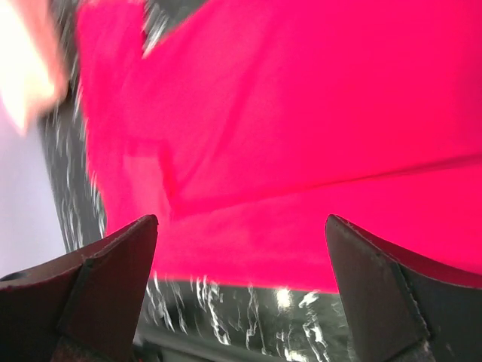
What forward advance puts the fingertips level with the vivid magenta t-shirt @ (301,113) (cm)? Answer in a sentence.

To be level with the vivid magenta t-shirt @ (301,113), the gripper must still advance 15.1 cm.

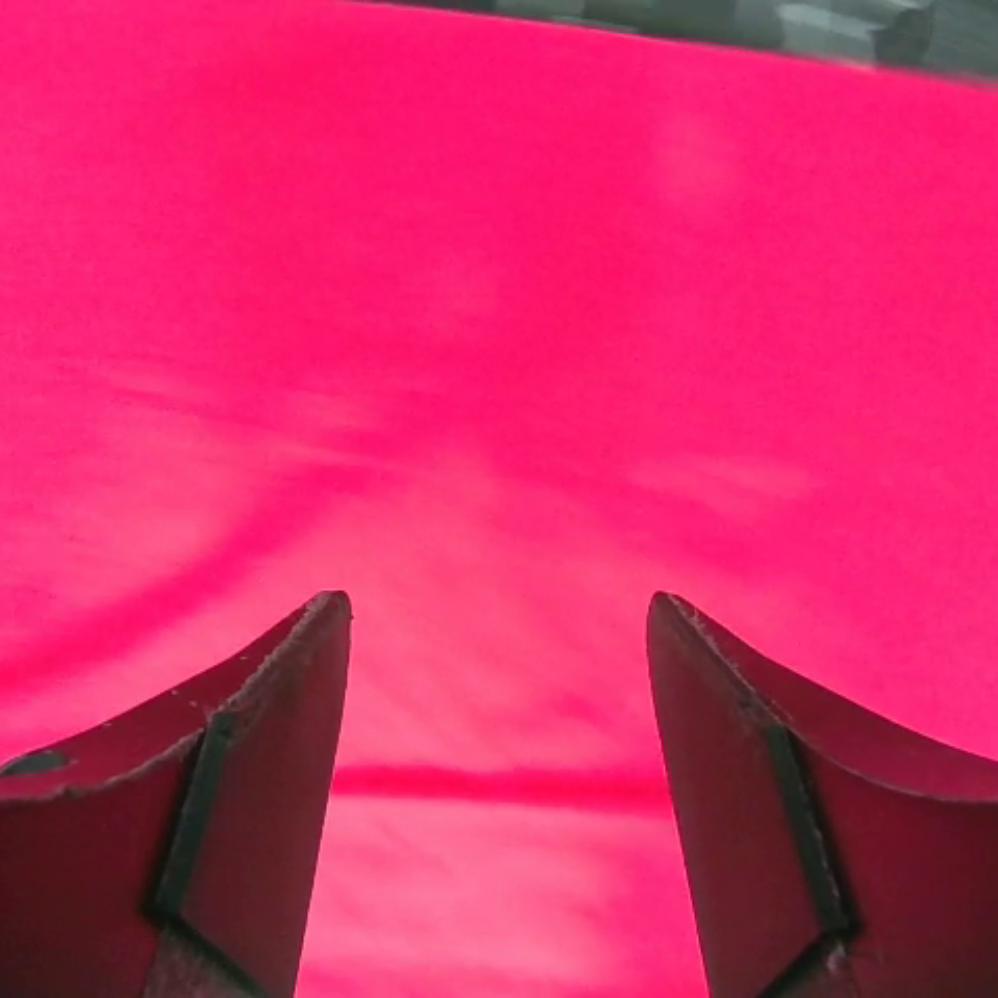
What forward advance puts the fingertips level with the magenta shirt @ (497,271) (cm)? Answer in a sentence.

To be level with the magenta shirt @ (497,271), the gripper must still advance 11.1 cm.

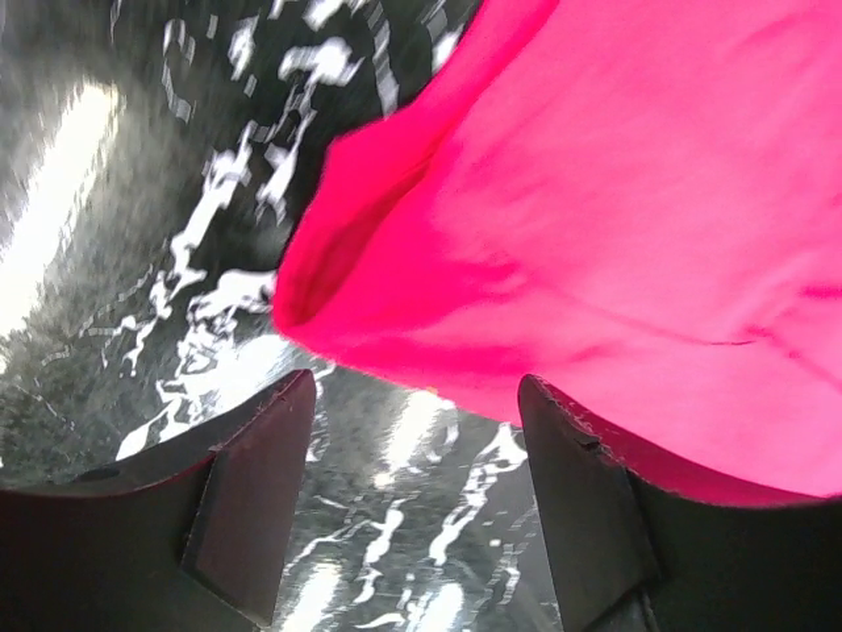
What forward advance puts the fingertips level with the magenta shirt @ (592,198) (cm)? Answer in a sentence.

To be level with the magenta shirt @ (592,198), the gripper must still advance 9.0 cm.

